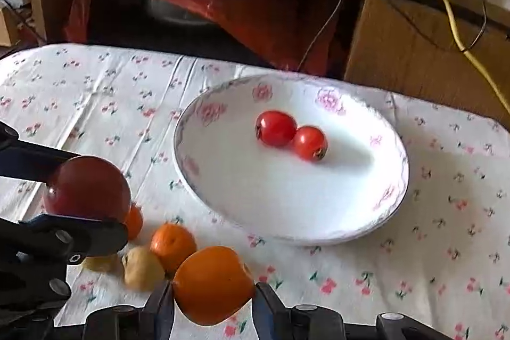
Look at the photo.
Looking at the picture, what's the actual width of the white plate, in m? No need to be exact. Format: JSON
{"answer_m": 0.18}
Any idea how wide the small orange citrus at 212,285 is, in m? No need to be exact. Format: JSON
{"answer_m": 0.03}
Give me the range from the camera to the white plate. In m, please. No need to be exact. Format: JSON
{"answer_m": 0.30}
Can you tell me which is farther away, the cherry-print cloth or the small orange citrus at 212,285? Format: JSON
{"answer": "cherry-print cloth"}
